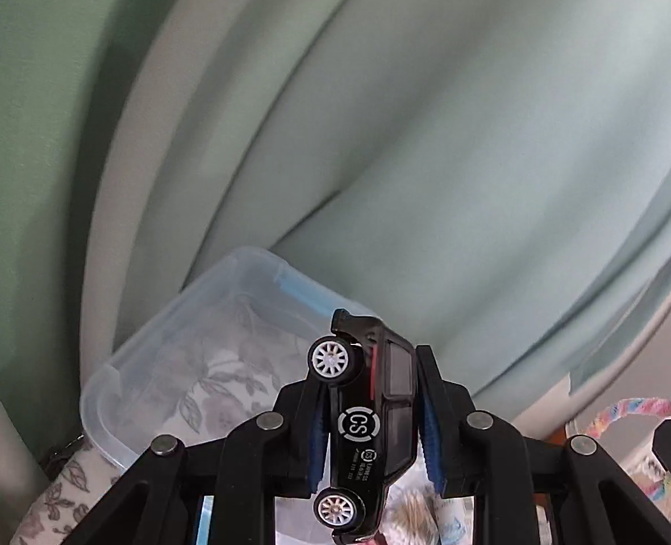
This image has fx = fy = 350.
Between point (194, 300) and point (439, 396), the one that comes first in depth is point (439, 396).
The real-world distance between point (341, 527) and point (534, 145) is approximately 41.9cm.
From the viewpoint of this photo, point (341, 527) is 7.9cm away.
